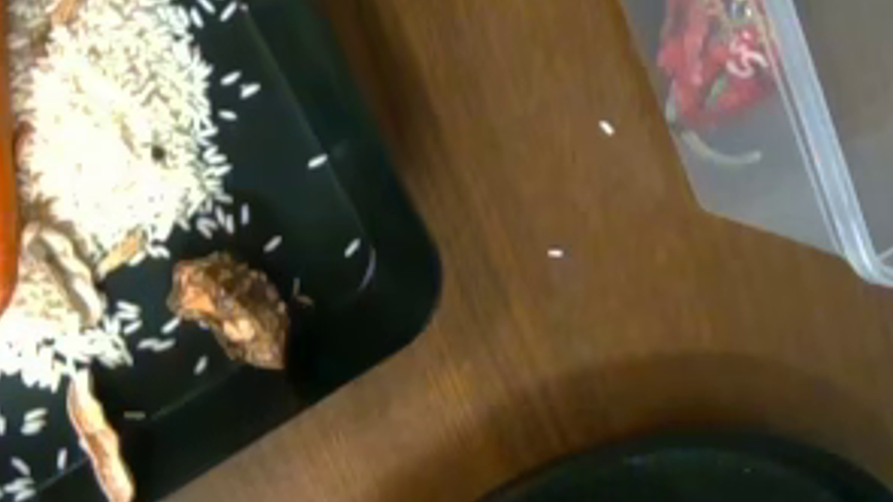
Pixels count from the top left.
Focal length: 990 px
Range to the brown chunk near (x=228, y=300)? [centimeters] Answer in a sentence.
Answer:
The brown chunk near (x=228, y=300) appears at a camera distance of 30.6 cm.
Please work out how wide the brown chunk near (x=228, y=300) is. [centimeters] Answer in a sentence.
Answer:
The true width of the brown chunk near (x=228, y=300) is 2.4 cm.
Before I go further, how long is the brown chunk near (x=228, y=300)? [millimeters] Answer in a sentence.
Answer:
The longest measurement of the brown chunk near (x=228, y=300) is around 41 mm.
